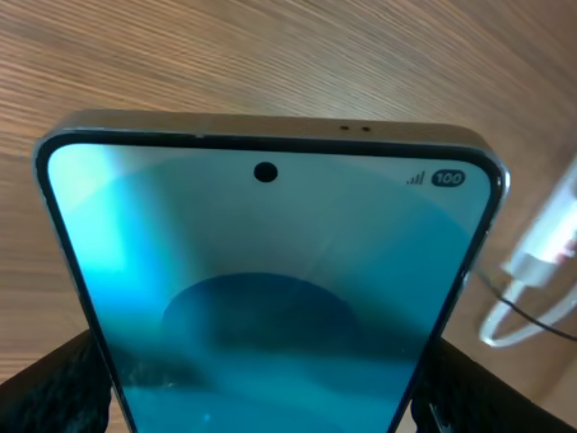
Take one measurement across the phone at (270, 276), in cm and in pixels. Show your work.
True size ≈ 7.1 cm
Edges: (70, 269), (462, 283)
Size in pixels = sqrt((462 - 70)^2 + (283 - 269)^2) = 392 px
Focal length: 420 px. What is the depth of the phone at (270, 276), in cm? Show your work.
Distance from the camera = focal length * true size / size in pixels = 420 * 7.1 / 392 = 7.6 cm
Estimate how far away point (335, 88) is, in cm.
24.8
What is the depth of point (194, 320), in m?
0.081
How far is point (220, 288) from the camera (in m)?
0.077
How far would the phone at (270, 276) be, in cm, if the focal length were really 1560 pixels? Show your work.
Distance from the camera = focal length * true size / size in pixels = 1560 * 7.1 / 392 = 28.3 cm
